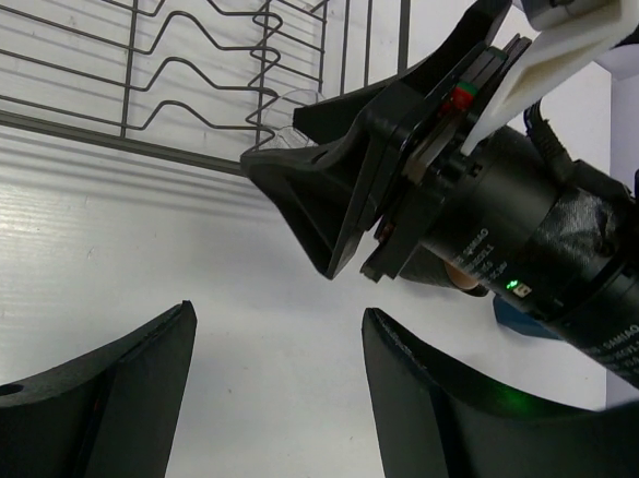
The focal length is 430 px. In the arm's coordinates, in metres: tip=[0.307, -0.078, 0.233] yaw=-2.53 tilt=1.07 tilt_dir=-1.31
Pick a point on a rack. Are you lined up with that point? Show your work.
Rack: at (27, 81)
Going straight down, the gripper lands at: (141, 305)
Offset right in the picture ≈ -0.088 m
Offset up in the picture ≈ 0.160 m
Picture right, in the arm's axes = (cos(yaw), sin(yaw)) = (cos(-2.53), sin(-2.53)) = (-0.819, -0.574)
Picture up, in the arm's axes = (-sin(yaw), cos(yaw)) = (0.574, -0.819)
Move = offset right · picture right + offset up · picture up = -0.088 · (-0.819, -0.574) + 0.160 · (0.574, -0.819) = (0.164, -0.081) m
Target = tip + move = (0.307, -0.078) + (0.164, -0.081) = (0.471, -0.159) m
Length of the move = √(0.164² + (-0.081)²) = 0.183 m
Lined up (within 0.02 m)? 0.183 ≥ 0.02, so no
